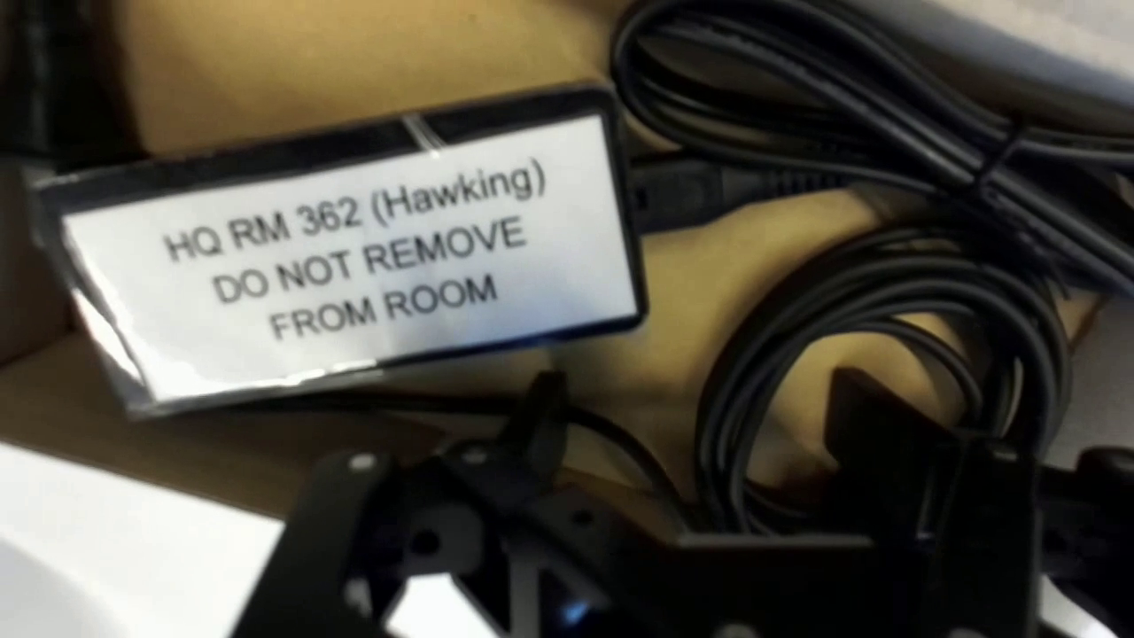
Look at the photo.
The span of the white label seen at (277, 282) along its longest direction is 0.102 metres.
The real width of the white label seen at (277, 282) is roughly 0.039 metres.
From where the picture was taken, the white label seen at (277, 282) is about 0.127 metres away.
